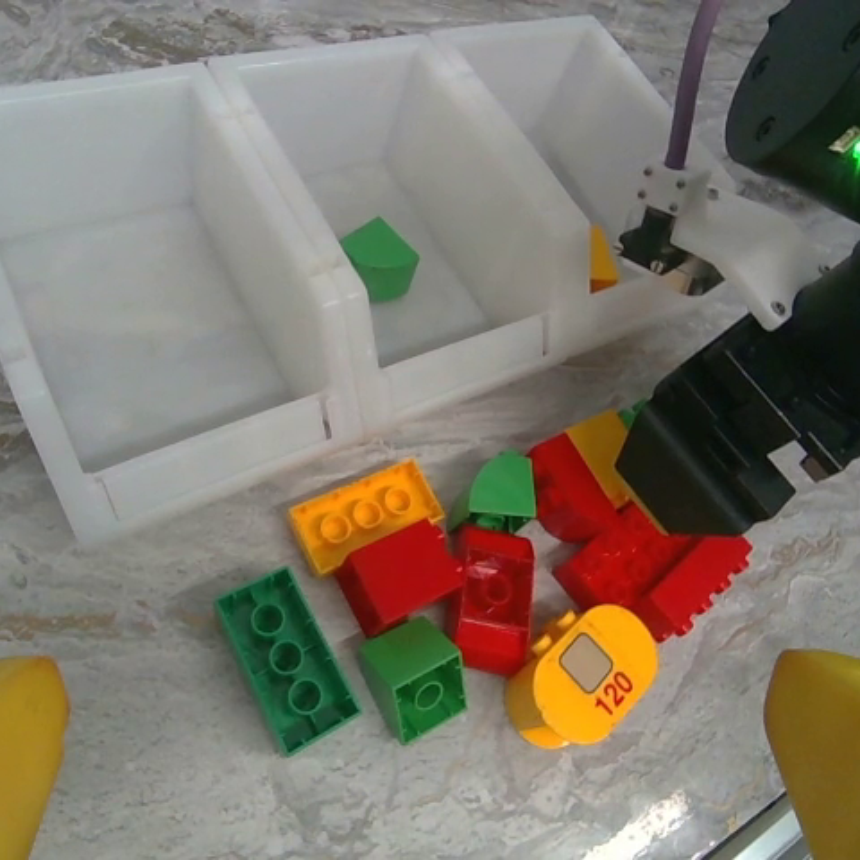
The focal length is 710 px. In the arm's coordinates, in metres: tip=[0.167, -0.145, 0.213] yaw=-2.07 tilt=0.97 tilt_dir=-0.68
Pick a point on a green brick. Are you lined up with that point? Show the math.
Green brick: at (292, 672)
Where the gripper would land if it went straight down: (276, 771)
Offset right in the picture ≈ 0.002 m
Offset up in the picture ≈ 0.033 m
Picture right, in the arm's axes = (cos(yaw), sin(yaw)) = (cos(-2.07), sin(-2.07)) = (-0.479, -0.878)
Picture up, in the arm's axes = (-sin(yaw), cos(yaw)) = (0.878, -0.479)
Move = offset right × picture right + offset up × picture up = 0.002 × (-0.479, -0.878) + 0.033 × (0.878, -0.479) = (0.028, -0.018) m
New position = tip + move = (0.167, -0.145) + (0.028, -0.018) = (0.195, -0.163) m
Distance to move = √(0.028² + (-0.018)²) = 0.033 m
Lined up (within 0.02 m)? 0.033 ≥ 0.02, so no
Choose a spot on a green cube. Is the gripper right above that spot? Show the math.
Green cube: at (380, 255)
Where the gripper would land if it went straight down: (276, 771)
Offset right in the picture ≈ 0.028 m
Offset up in the picture ≈ 0.227 m
Picture right, in the arm's axes = (cos(yaw), sin(yaw)) = (cos(-2.07), sin(-2.07)) = (-0.479, -0.878)
Picture up, in the arm's axes = (-sin(yaw), cos(yaw)) = (0.878, -0.479)
Move = offset right × picture right + offset up × picture up = 0.028 × (-0.479, -0.878) + 0.227 × (0.878, -0.479) = (0.186, -0.133) m
New position = tip + move = (0.167, -0.145) + (0.186, -0.133) = (0.353, -0.278) m
Distance to move = √(0.186² + (-0.133)²) = 0.229 m
Lined up (within 0.02 m)? 0.229 ≥ 0.02, so no
